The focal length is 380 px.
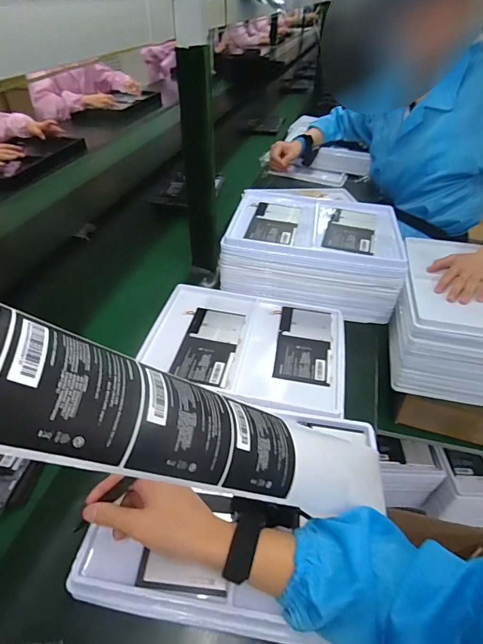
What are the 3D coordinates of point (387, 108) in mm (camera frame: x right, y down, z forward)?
(428, -626, 1107)

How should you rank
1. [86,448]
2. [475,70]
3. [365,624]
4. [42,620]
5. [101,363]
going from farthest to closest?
[475,70]
[42,620]
[365,624]
[101,363]
[86,448]

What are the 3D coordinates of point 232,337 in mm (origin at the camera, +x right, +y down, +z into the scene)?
(-16, 26, 645)

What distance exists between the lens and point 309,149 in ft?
3.915

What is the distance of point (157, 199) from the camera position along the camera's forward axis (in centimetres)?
104.2

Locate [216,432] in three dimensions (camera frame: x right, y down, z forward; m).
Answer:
(-0.018, 0.081, 0.275)

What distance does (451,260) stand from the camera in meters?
0.717

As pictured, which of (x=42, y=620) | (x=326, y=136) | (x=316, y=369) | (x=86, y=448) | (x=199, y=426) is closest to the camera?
(x=86, y=448)

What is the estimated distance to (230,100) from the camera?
2121 mm

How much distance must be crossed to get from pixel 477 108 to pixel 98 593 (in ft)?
3.597

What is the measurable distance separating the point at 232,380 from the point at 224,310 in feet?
0.543

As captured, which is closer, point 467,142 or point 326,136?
point 467,142

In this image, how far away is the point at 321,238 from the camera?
2.283 ft

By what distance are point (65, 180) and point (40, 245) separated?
0.284m

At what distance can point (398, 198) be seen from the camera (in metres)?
1.067

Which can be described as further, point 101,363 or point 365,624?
point 365,624

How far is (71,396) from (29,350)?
3.3 cm

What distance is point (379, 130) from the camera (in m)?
1.097

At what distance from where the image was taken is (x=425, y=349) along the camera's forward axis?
63.1cm

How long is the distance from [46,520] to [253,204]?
2.119 feet

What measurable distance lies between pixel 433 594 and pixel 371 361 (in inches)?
14.72

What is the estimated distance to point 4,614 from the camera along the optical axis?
0.373 m

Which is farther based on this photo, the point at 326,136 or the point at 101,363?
the point at 326,136
